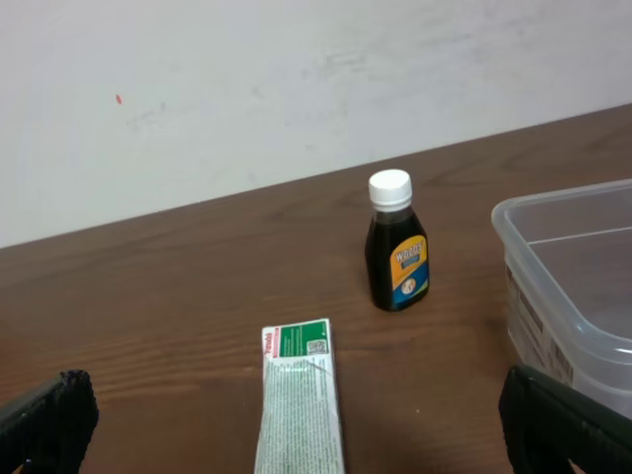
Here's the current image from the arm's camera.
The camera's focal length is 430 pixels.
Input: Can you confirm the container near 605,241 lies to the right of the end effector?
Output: Yes
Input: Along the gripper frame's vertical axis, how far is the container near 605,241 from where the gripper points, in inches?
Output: 2.1 inches down
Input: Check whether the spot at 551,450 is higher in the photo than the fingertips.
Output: No
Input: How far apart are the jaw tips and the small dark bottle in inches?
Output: Roughly 9.3 inches
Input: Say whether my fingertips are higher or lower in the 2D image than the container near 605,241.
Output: Lower
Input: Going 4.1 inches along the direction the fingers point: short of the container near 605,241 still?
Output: Yes
